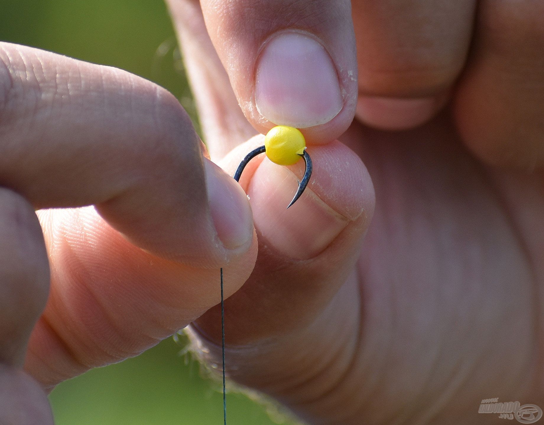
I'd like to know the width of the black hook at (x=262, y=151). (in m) 0.010
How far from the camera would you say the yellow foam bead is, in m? 0.124
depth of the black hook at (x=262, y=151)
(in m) 0.131
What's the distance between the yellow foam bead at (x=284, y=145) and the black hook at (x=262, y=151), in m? 0.008
